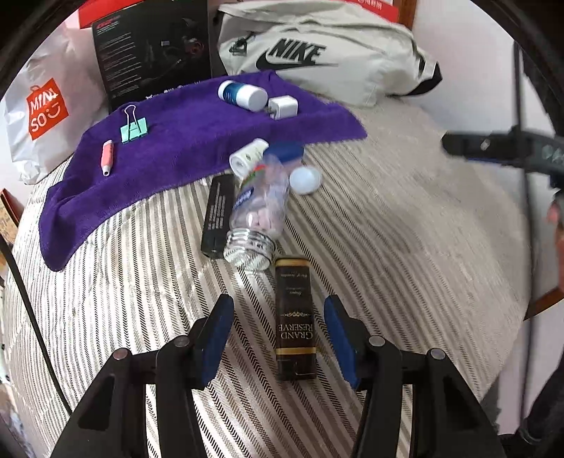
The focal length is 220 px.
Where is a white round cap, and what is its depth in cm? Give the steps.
Pixel: (305, 180)
Edges: (305, 165), (305, 195)
Span in the image = 195 − 165 = 30 px
True span ≈ 2.4 cm
Depth = focal length × true span ÷ span in the image = 220 × 2.4 ÷ 30 = 17.6 cm
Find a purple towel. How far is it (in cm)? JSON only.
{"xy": [197, 148], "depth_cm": 16.7}
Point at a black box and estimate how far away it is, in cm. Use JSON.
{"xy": [219, 215], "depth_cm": 15.7}
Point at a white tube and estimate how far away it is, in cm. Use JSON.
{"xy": [247, 156], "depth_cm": 17.1}
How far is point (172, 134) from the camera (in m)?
0.229
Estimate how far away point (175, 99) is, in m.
0.261
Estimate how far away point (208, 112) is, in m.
0.260
